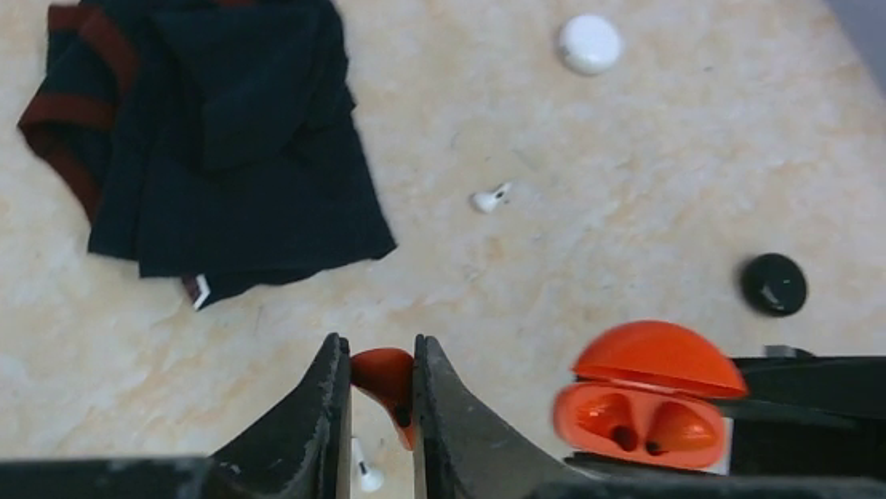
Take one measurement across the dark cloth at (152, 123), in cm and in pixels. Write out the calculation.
True size ≈ 19.9 cm
Edge pixels: (36, 154), (346, 74)
Apparent size = √((346 - 36)² + (154 - 74)²) = 320 px
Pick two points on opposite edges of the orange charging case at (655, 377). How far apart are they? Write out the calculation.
True size ≈ 4.1 cm
Edge pixels: (634, 461), (669, 323)
Apparent size = √((669 - 634)² + (461 - 323)²) = 142 px
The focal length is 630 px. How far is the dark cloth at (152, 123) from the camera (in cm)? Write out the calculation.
Depth = focal length × true size / apparent size = 630 × 19.9 / 320 = 39.2 cm
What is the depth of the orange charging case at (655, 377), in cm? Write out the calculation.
Depth = focal length × true size / apparent size = 630 × 4.1 / 142 = 18.2 cm
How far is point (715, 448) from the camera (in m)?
0.179
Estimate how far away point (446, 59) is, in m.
0.472
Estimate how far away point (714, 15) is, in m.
0.547
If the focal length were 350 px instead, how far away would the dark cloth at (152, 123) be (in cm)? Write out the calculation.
Depth = focal length × true size / apparent size = 350 × 19.9 / 320 = 21.8 cm
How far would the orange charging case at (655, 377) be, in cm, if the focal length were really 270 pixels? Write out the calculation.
Depth = focal length × true size / apparent size = 270 × 4.1 / 142 = 7.8 cm
